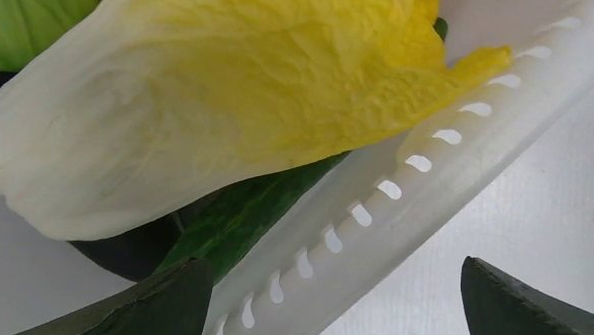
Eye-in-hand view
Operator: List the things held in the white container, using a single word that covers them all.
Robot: Vegetables
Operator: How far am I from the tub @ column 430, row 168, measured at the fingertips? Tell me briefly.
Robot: It's 4.7 cm.
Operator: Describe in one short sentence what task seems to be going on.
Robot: The gripper seems to be picking vegetables from, or placing them into, a white plastic container.
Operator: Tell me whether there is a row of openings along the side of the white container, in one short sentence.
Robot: Yes, a row of openings runs along its side.
